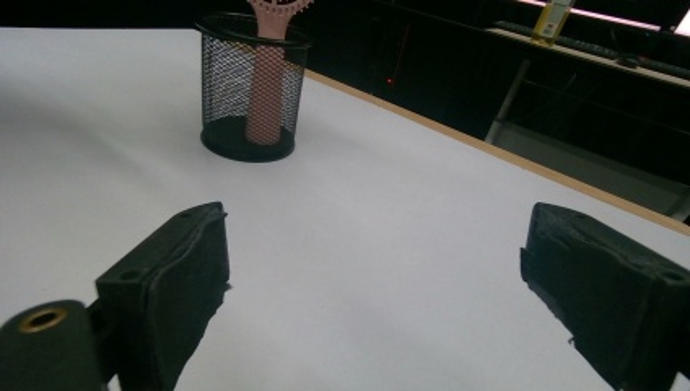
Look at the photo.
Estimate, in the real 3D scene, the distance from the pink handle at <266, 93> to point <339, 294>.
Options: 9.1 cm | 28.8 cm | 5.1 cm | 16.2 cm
16.2 cm
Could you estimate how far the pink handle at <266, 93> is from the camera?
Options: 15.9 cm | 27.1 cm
27.1 cm
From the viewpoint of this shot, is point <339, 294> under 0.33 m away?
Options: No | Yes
Yes
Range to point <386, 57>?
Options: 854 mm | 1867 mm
1867 mm
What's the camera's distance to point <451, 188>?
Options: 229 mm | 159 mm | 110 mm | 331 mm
331 mm
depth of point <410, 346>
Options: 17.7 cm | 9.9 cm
17.7 cm
